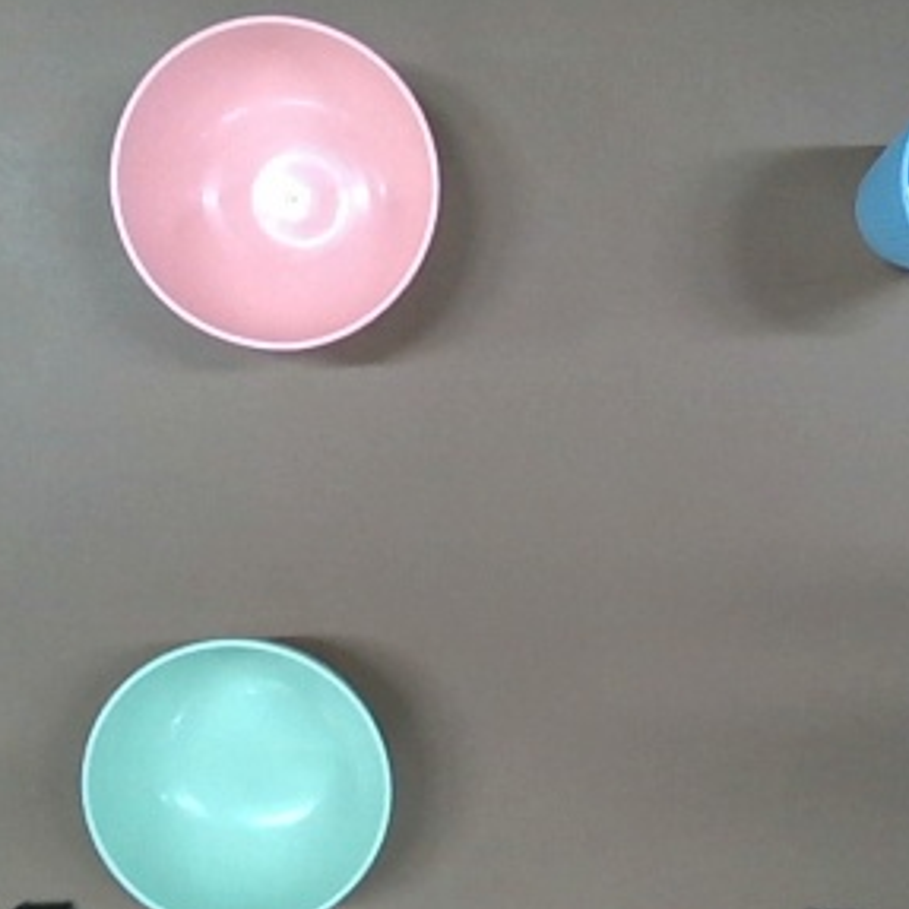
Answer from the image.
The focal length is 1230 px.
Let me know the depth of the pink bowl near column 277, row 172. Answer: 54.4 centimetres
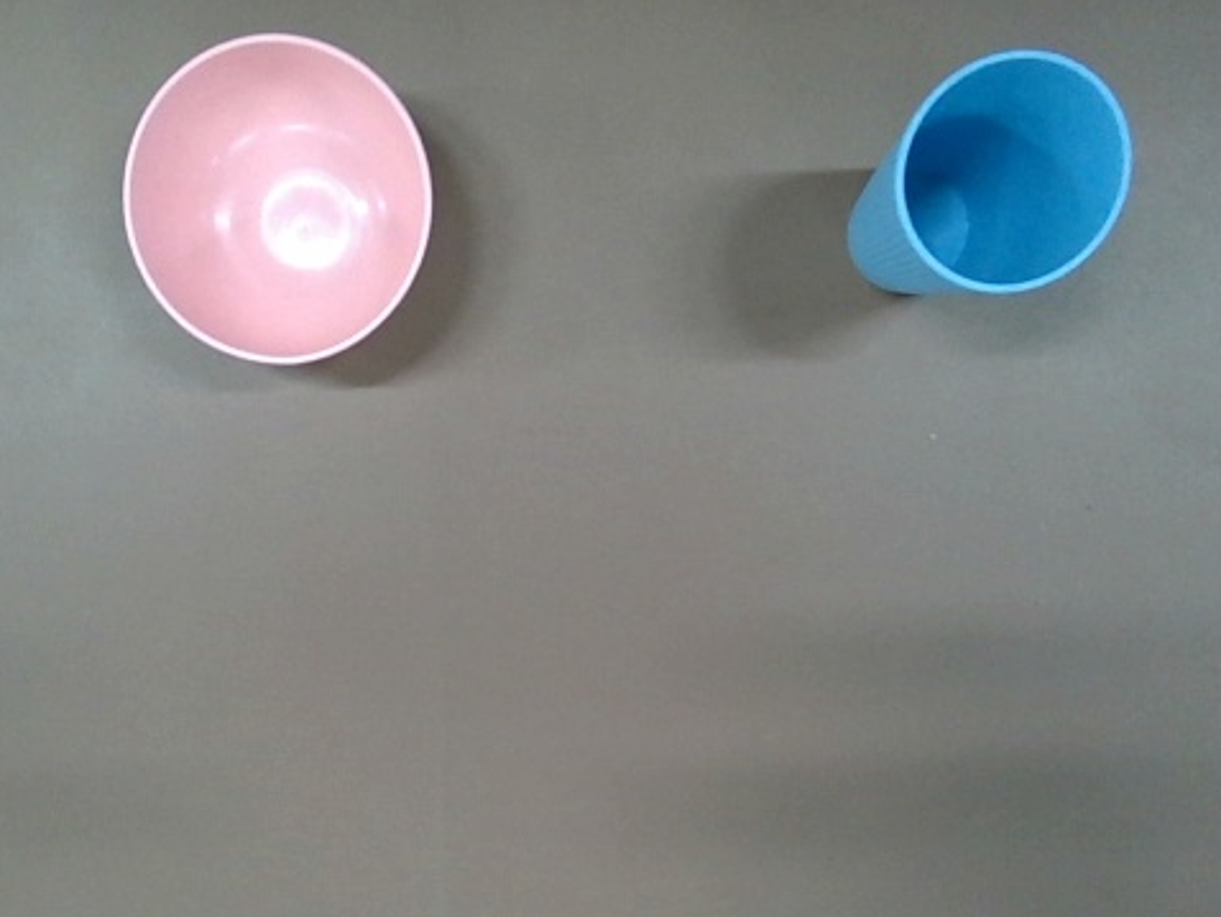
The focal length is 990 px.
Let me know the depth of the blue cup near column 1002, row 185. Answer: 42.1 centimetres
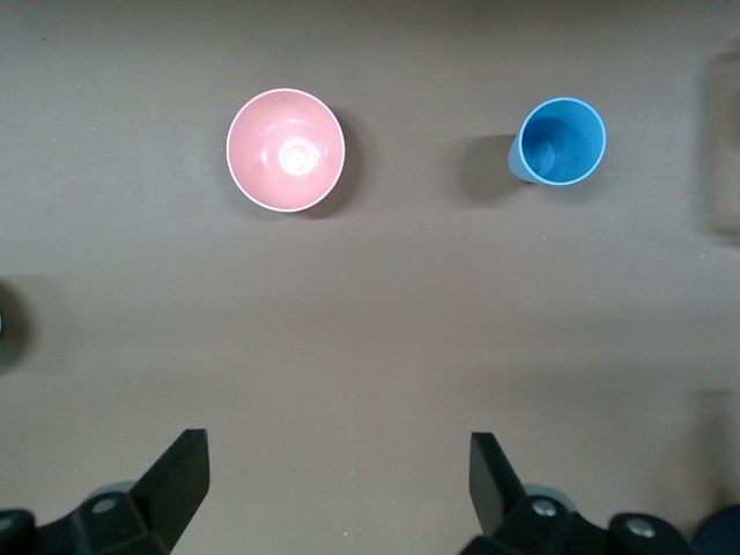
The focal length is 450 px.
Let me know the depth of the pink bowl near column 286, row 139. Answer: 53.7 centimetres
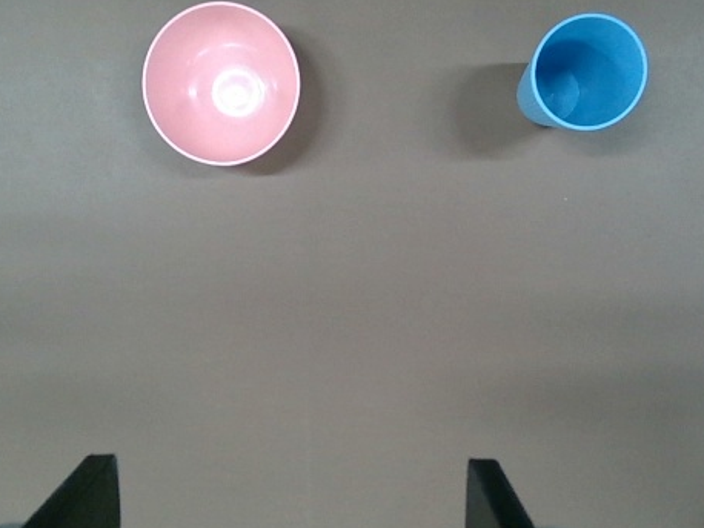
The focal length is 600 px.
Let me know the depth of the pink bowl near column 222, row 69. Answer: 53.7 centimetres
